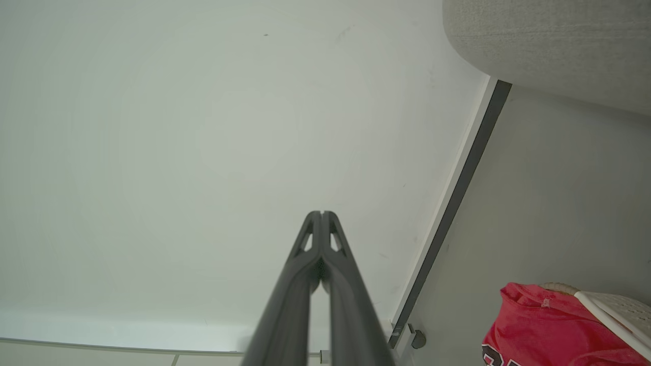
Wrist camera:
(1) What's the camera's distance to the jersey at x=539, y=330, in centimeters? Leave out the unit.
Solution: 36.6
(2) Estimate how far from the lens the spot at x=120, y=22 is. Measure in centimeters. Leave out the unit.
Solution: 48.2
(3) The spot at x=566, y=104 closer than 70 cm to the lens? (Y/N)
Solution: Y
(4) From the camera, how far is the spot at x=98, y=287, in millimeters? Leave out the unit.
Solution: 880
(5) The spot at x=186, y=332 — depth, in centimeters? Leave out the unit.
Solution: 104.5
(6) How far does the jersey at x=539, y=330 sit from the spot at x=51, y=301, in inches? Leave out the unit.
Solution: 59.5
